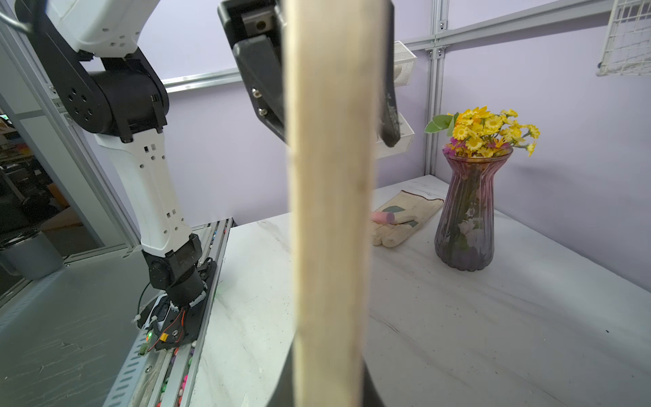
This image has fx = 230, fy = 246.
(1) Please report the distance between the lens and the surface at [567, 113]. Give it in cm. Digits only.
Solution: 43
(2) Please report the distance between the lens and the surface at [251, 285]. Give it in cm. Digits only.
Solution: 50
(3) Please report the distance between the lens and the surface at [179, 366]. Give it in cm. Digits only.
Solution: 38
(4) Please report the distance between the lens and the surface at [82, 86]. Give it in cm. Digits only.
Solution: 25
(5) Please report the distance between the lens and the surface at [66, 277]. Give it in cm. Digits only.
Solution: 62
